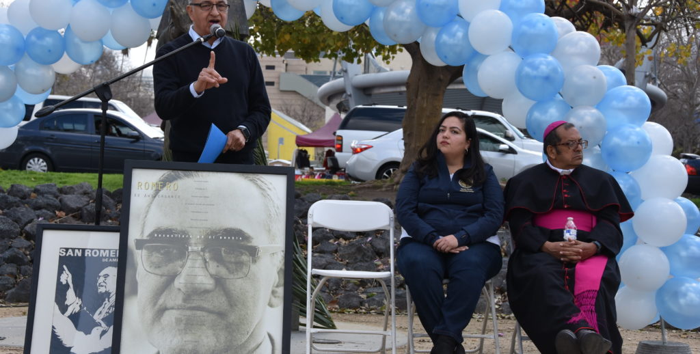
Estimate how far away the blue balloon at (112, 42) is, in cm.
608.2
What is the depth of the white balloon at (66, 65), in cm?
616.4
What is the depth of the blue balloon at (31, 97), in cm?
602.7
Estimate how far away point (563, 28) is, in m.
5.402
